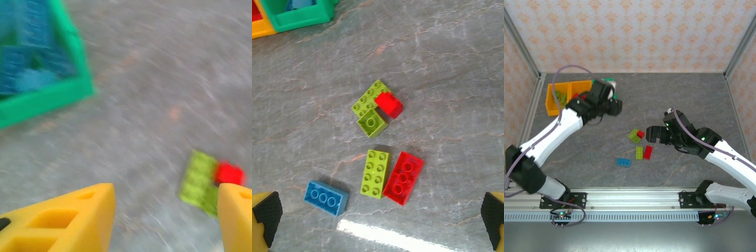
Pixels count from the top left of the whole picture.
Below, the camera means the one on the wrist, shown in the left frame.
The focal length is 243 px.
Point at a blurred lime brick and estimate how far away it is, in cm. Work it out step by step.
Pixel: (199, 181)
Endpoints: (197, 205), (200, 151)
Apparent size = √((200 − 197)² + (205 − 151)²) = 54 px
Physical size ≈ 6.6 cm
Depth = focal length × physical size / apparent size = 243 × 6.6 / 54 = 29.7 cm
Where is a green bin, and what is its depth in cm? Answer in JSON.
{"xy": [42, 101], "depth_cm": 27.2}
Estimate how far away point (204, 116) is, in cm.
34.0
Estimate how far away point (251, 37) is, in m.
0.392
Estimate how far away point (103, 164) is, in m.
0.301
